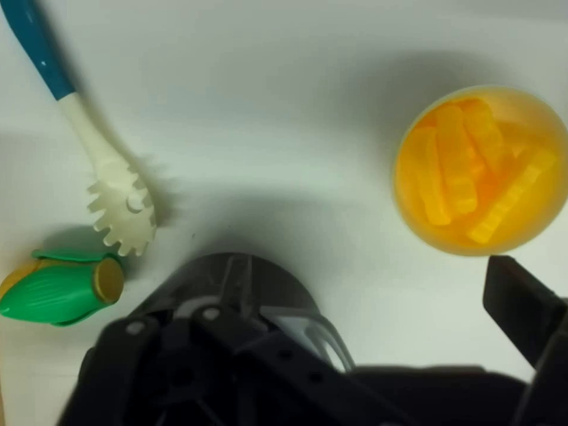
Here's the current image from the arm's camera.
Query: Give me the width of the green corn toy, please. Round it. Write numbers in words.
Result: Four centimetres
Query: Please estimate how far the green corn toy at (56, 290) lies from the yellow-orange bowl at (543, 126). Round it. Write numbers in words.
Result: Twenty-six centimetres
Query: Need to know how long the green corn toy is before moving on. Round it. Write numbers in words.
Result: Seven centimetres
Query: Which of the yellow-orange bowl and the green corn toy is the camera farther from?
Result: The green corn toy
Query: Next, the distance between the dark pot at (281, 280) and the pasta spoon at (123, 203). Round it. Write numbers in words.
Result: Ten centimetres
